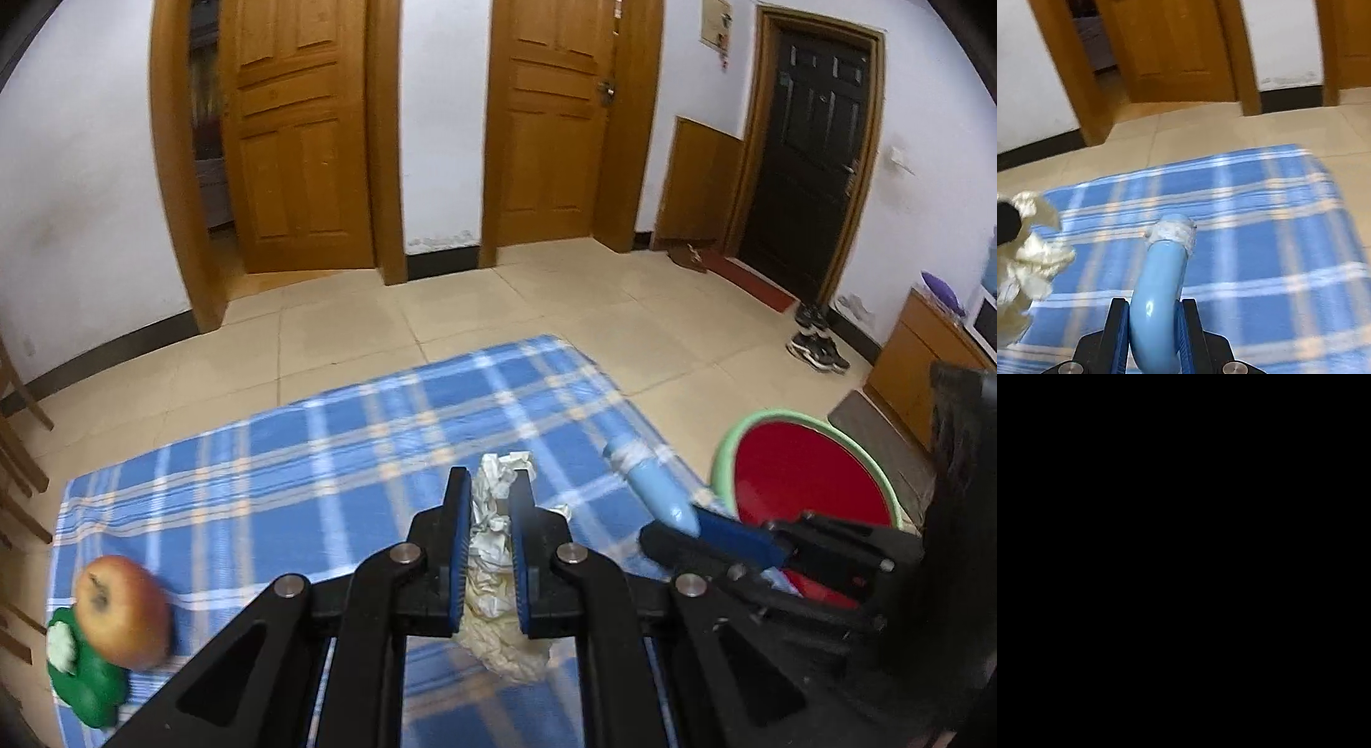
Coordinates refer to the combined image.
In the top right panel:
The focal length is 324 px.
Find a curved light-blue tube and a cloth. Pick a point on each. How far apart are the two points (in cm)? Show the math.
Curved light-blue tube: at (1157, 312), depth ≈ 11.0 cm
Cloth: at (1268, 233), depth ≈ 22.7 cm
Difference across the image ≈ 8.5 cm
Depth difference = 22.7 - 11.0 = 11.7 cm
Straight-line distance = √(difference across the image² + depth difference²) = √(8.5² + 11.7²) = 14.5 cm
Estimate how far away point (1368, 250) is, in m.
0.796
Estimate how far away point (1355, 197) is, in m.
0.961
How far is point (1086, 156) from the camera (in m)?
1.739
